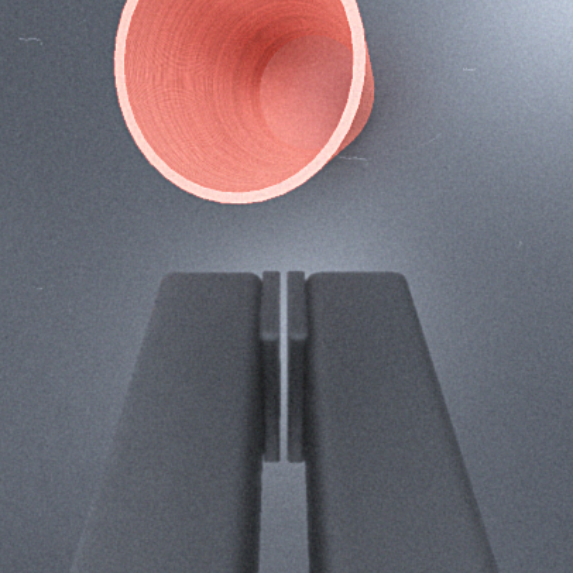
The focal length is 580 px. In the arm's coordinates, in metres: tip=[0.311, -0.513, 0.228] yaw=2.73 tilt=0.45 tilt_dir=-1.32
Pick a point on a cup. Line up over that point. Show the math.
Cup: at (242, 71)
Where the gripper would land: (400, 210)
Error right in the image: about -0.060 m
Error up in the image: about 0.053 m
Image right, in the arm's axes = (cos(yaw), sin(yaw)) = (cos(2.73), sin(2.73)) = (-0.916, 0.400)
Image up, in the arm's axes = (-sin(yaw), cos(yaw)) = (-0.400, -0.916)
Move = error right * image right + error up * image up = -0.060 * (-0.916, 0.400) + 0.053 * (-0.400, -0.916) = (0.034, -0.073) m
Goal = tip + move = (0.311, -0.513) + (0.034, -0.073) = (0.345, -0.586) m
Distance to move = sqrt(0.034^2 + (-0.073)^2) = 0.081 m
Already lined up (within 0.02 m)? 0.081 >= 0.02, so no
